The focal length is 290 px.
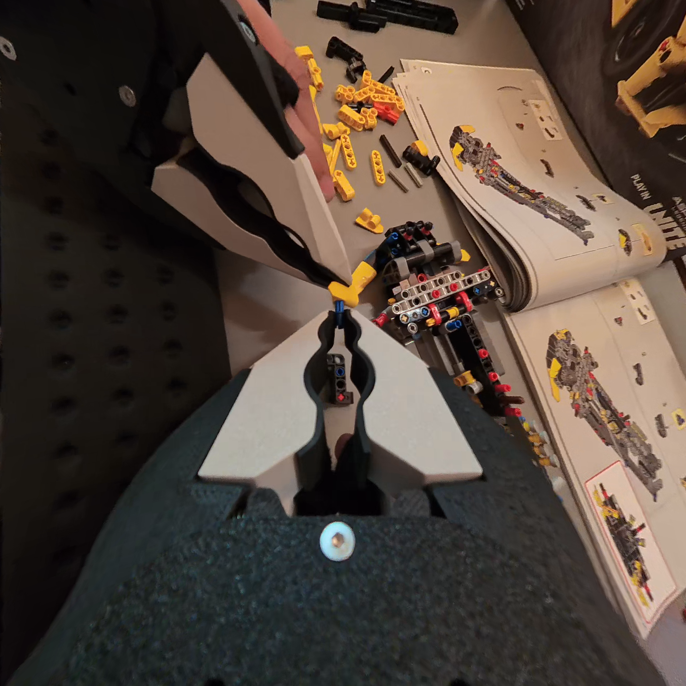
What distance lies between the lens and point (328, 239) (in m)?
0.138

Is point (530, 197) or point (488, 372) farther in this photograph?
point (530, 197)

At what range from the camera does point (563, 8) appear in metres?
0.315

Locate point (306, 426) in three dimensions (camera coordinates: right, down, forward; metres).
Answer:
(-0.010, 0.022, 0.075)

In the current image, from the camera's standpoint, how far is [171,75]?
10.2 centimetres

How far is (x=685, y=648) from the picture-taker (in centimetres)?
22.6

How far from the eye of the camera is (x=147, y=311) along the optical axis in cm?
15.5

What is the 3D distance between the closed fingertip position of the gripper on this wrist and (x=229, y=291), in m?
0.085

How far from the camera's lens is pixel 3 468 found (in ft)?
0.415

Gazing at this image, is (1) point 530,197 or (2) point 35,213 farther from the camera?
(1) point 530,197

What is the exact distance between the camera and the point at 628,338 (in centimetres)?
28.0

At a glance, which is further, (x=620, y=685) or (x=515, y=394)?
(x=515, y=394)

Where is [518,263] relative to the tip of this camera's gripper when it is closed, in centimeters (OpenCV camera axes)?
(13.8, -4.7, 7.3)

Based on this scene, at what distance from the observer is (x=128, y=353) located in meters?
0.148

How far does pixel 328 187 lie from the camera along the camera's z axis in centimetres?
15.7

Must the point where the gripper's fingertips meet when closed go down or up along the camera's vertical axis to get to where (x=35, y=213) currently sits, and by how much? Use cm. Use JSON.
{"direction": "up", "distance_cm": 5.2}

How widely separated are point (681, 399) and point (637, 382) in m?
0.061

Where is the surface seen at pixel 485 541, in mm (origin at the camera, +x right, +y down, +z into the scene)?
(24, 34, 50)

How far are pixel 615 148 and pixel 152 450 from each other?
1.677 feet

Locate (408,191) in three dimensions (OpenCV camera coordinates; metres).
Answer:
(0.057, -0.132, 0.252)

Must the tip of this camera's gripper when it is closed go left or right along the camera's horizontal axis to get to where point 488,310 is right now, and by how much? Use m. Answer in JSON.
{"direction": "right", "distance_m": 0.126}

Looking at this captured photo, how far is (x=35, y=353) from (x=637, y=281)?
49.5 centimetres

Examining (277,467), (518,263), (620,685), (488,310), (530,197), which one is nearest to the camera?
(620,685)

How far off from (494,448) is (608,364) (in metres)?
0.286

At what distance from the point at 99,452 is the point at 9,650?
0.252ft

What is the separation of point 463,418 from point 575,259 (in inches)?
9.44

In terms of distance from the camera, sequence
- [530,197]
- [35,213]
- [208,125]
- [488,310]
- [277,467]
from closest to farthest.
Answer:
[277,467]
[208,125]
[35,213]
[488,310]
[530,197]
